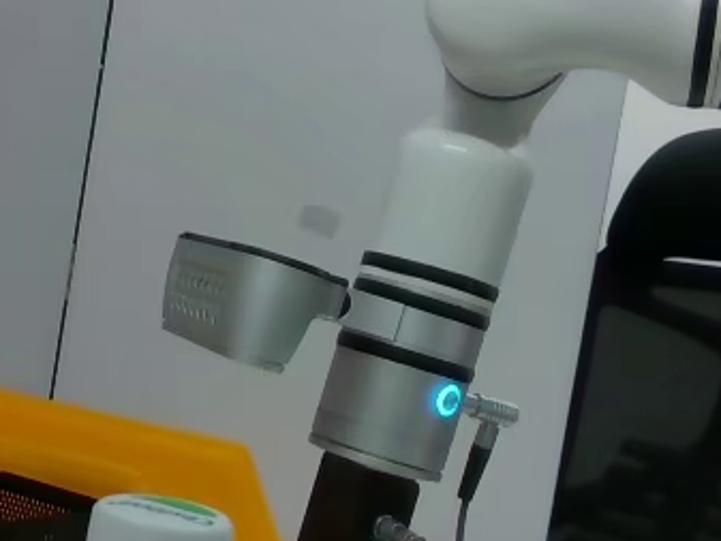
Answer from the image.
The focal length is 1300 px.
Distance, the spot at (x=570, y=475) to the spot at (x=354, y=37)?
A) 268.4 in
B) 76.1 in
C) 142.9 in
D) 40.5 in
D
Between the spot at (x=604, y=403) and the spot at (x=354, y=37), which is nearer the lens?
A) the spot at (x=354, y=37)
B) the spot at (x=604, y=403)
A
Depth-wise, which is further back, the spot at (x=570, y=475) or the spot at (x=540, y=507)?
A) the spot at (x=570, y=475)
B) the spot at (x=540, y=507)
A
From the camera, how far is the spot at (x=364, y=356)?
A) 33.1 in
B) 7.5 in
C) 12.3 in
D) 20.2 in
D
So how far away from us is the spot at (x=514, y=39) in this picture?
A) 196.9 in
B) 19.9 in
C) 91.7 in
D) 42.8 in
B
From the camera, how far is the spot at (x=497, y=394)?
A) 37.2 in
B) 75.5 in
A
Find the distance between the spot at (x=364, y=356) and the spot at (x=514, y=39).
A) 5.2 in
B) 2.7 in
A
In the actual world, the spot at (x=540, y=507) is how far from the spot at (x=497, y=394)?
A) 6.8 in
B) 13.8 in
C) 3.3 in
C
